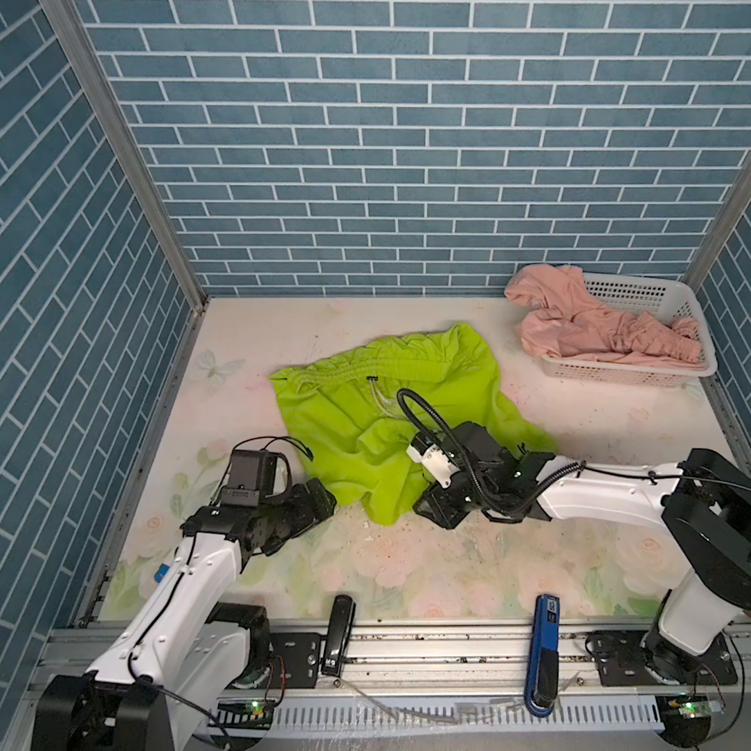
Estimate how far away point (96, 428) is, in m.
0.894
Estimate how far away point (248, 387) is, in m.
1.083
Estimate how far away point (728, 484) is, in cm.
49.0
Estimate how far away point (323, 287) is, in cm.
128.1
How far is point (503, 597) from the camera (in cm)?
81.7
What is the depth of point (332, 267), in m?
1.230
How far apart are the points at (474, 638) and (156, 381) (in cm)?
82.0
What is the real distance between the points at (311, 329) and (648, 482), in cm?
83.7
